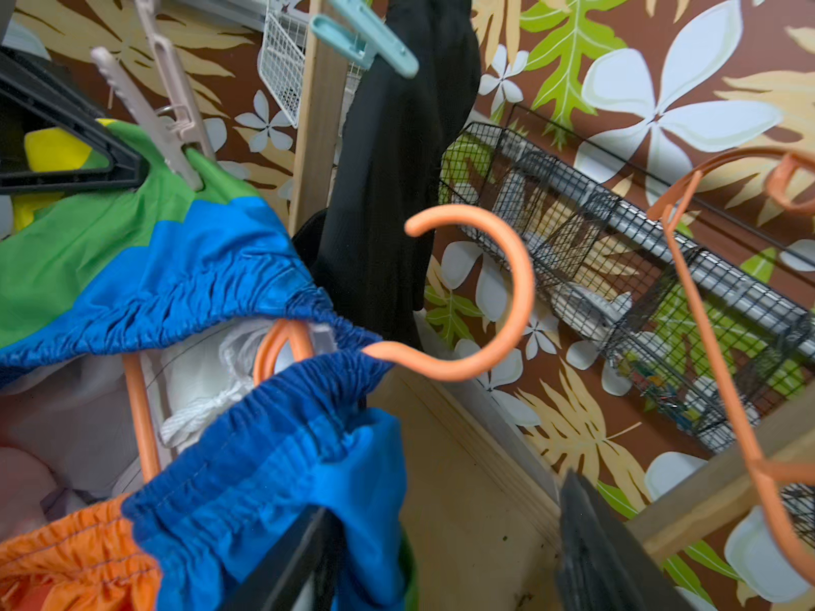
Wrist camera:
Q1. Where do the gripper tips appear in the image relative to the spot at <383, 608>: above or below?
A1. above

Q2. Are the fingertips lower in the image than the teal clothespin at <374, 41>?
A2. yes

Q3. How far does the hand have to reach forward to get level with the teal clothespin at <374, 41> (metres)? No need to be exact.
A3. 0.15 m

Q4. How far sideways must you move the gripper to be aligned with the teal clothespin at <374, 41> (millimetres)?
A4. 43 mm left

